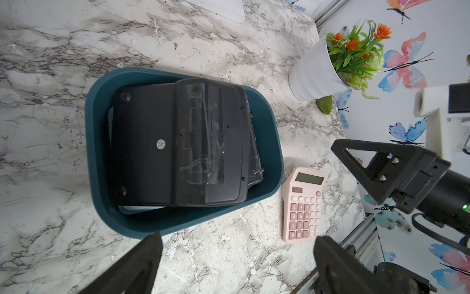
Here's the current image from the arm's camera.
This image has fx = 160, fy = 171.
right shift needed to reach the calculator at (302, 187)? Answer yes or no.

yes

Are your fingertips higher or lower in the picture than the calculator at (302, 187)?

lower

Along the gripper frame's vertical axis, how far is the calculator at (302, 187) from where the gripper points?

13.7 centimetres down

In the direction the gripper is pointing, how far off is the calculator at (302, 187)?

21.8 centimetres

